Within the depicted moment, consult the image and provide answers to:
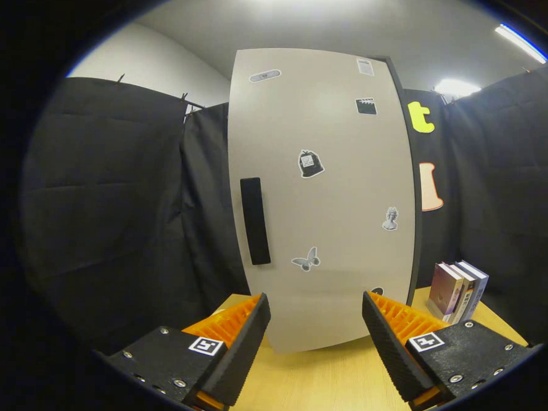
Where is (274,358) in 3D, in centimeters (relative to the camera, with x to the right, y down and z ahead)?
(-3.7, 53.3, 44.6)

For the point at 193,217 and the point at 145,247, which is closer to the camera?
the point at 145,247

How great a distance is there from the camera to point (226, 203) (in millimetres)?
1065

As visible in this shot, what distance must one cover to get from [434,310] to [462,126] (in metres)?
1.197

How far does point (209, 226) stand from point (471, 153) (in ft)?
5.153

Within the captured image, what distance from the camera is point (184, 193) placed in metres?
1.109

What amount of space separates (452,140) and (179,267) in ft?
6.029

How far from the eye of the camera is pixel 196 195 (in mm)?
1081

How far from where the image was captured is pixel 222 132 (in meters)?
1.131

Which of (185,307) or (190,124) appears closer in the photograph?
(185,307)

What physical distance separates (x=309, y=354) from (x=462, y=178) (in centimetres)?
128.0

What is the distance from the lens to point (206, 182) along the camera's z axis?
1097mm

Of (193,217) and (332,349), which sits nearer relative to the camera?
(332,349)

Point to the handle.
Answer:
(255,220)

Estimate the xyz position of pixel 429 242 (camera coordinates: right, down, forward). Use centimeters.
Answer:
(85.8, 24.1, 87.1)

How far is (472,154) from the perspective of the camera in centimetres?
69.0

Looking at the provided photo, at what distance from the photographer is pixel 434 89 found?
0.869m

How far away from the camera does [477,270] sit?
34.4cm
